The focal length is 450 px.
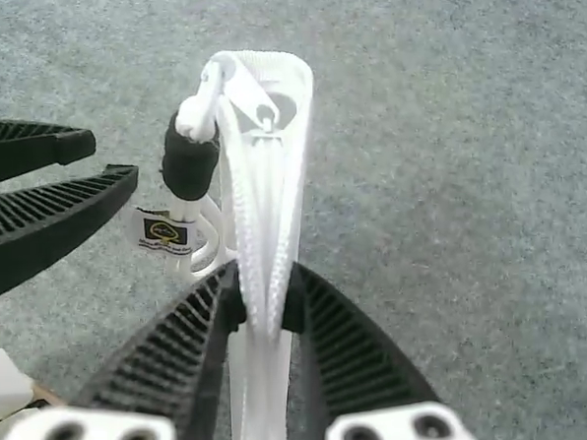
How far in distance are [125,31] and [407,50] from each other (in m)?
0.240

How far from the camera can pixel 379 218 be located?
32.5 centimetres

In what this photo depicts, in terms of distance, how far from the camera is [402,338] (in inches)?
11.74

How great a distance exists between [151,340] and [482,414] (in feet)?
0.839

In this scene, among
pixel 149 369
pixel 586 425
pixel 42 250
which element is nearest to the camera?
pixel 149 369

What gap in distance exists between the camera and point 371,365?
0.306 feet

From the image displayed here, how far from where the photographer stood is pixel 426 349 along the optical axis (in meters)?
0.295

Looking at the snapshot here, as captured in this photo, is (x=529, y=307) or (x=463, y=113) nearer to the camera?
(x=529, y=307)

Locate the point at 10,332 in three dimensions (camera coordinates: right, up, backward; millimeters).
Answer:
(-195, -77, -308)

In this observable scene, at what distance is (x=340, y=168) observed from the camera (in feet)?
1.111

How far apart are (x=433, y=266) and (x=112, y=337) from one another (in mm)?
226

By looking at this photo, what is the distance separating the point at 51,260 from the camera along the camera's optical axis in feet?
0.496

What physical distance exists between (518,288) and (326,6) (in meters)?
0.275

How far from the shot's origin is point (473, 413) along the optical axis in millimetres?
283

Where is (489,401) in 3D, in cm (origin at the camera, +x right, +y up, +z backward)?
(12.4, -11.5, -28.5)

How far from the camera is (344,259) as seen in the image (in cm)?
31.6

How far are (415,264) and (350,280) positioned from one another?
0.154 ft

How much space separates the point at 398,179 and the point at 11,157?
0.247 m

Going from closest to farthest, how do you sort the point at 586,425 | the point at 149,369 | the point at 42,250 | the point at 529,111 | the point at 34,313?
the point at 149,369 < the point at 42,250 < the point at 586,425 < the point at 34,313 < the point at 529,111

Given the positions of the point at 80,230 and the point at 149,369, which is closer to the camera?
the point at 149,369

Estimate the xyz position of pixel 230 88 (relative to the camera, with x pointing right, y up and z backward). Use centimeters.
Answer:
(-2.0, 4.2, -14.3)

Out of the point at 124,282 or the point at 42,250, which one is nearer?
the point at 42,250

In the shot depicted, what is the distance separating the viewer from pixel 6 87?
1.220 feet
